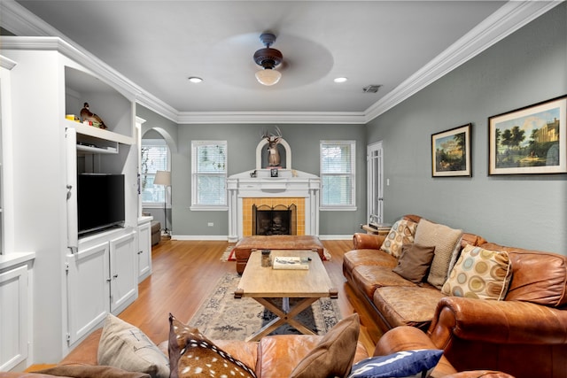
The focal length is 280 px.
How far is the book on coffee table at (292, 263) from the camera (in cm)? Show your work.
Edges: (272, 262), (308, 263)
Real span ≈ 35.8 cm
Apparent span = √((308 - 272)² + (263 - 262)²) = 36 px
Depth = focal length · real span / apparent span = 280 · 35.8 / 36 = 278.4 cm
